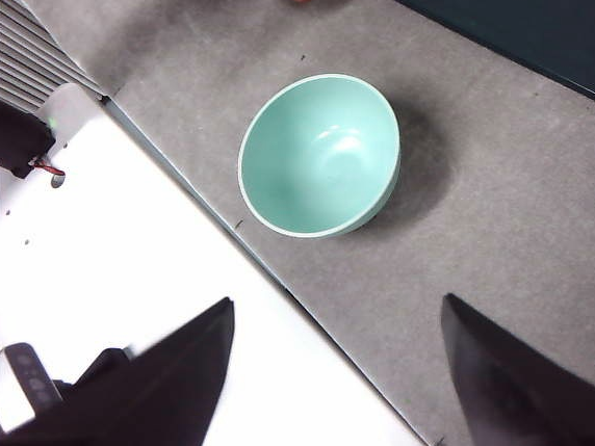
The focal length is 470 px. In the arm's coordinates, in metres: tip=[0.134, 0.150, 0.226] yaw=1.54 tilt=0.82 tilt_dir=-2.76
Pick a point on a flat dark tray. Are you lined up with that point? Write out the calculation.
Flat dark tray: pixel (536, 14)
Spot straight below the gripper: (460, 353)
Offset right in the image ≈ 0.076 m
Offset up in the image ≈ 0.235 m
Image right, in the arm's axes = (cos(yaw), sin(yaw)) = (cos(1.54), sin(1.54)) = (0.031, 1.000)
Image up, in the arm's axes = (-sin(yaw), cos(yaw)) = (-1.000, 0.031)
Move = offset right × image right + offset up × image up = 0.076 × (0.031, 1.000) + 0.235 × (-1.000, 0.031) = (-0.233, 0.083) m
Target = tip + move = (0.134, 0.150) + (-0.233, 0.083) = (-0.099, 0.233) m
Length of the move = √((-0.233)² + 0.083²) = 0.247 m
Lined up (within 0.02 m)? 0.247 ≥ 0.02, so no
